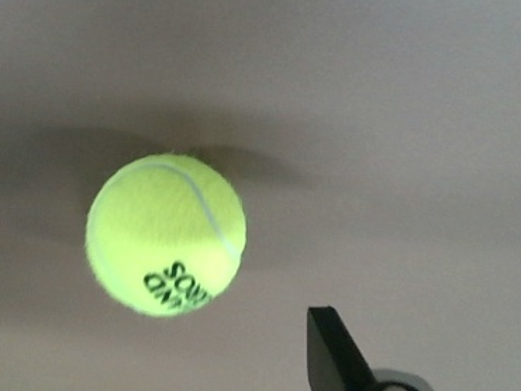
Lining up the fingers on the yellow-green tennis ball means moving them 5 millimeters to the right and 15 millimeters up.
Measured along the approach axis, the fingertips are short of the yellow-green tennis ball by 44 millimeters.
